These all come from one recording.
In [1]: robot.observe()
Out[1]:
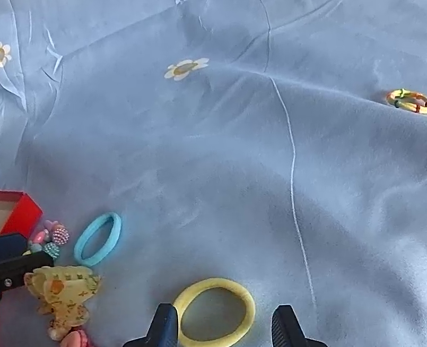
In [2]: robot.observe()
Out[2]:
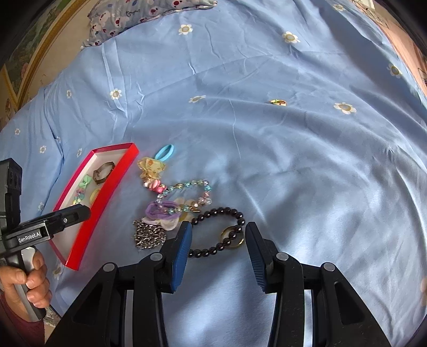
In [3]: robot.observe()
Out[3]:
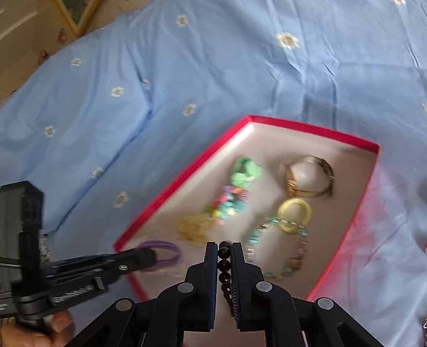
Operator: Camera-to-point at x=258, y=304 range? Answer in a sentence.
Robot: The distance from the camera to the point at x=258, y=304 is 62 millimetres.
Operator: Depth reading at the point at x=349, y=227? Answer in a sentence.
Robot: The distance from the camera to the point at x=349, y=227 is 130 millimetres.
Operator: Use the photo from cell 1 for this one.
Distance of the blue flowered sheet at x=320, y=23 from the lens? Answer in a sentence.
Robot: The distance from the camera to the blue flowered sheet at x=320, y=23 comes out to 282 millimetres.
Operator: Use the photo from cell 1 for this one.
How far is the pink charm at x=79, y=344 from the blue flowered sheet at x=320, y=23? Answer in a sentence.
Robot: Measured point to point, the pink charm at x=79, y=344 and the blue flowered sheet at x=320, y=23 are 324 millimetres apart.
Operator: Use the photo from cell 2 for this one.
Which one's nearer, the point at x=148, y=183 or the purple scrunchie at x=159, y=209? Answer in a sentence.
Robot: Looking at the point at x=148, y=183 and the purple scrunchie at x=159, y=209, what sits nearer the lens is the purple scrunchie at x=159, y=209.
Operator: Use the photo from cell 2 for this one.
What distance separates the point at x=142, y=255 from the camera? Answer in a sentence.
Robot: Along the camera's viewing axis, the point at x=142, y=255 is 161 millimetres out.
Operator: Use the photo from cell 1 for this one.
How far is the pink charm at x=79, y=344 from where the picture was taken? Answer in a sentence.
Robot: The camera is separated from the pink charm at x=79, y=344 by 143 millimetres.
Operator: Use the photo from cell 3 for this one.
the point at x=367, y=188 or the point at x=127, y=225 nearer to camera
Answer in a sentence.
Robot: Between the point at x=367, y=188 and the point at x=127, y=225, the one more in the foreground is the point at x=367, y=188.
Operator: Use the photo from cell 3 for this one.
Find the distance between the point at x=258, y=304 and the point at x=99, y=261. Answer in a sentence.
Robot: Between the point at x=258, y=304 and the point at x=99, y=261, the distance is 178 millimetres.
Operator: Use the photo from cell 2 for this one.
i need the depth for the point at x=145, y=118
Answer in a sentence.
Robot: The point at x=145, y=118 lies at roughly 412 millimetres from the camera.
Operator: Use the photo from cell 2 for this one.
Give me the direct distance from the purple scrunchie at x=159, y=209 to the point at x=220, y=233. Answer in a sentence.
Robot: The distance separating the purple scrunchie at x=159, y=209 and the point at x=220, y=233 is roughly 81 millimetres.
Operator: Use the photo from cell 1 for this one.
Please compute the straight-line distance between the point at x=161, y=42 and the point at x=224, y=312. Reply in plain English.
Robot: Straight-line distance, the point at x=161, y=42 to the point at x=224, y=312: 320 millimetres.
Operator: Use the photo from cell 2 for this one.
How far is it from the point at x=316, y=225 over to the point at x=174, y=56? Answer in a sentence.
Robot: A straight line from the point at x=316, y=225 to the point at x=174, y=56 would be 562 millimetres long.
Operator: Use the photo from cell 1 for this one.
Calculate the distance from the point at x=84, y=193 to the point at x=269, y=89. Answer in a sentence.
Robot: The real-world distance between the point at x=84, y=193 and the point at x=269, y=89 is approximately 161 millimetres.
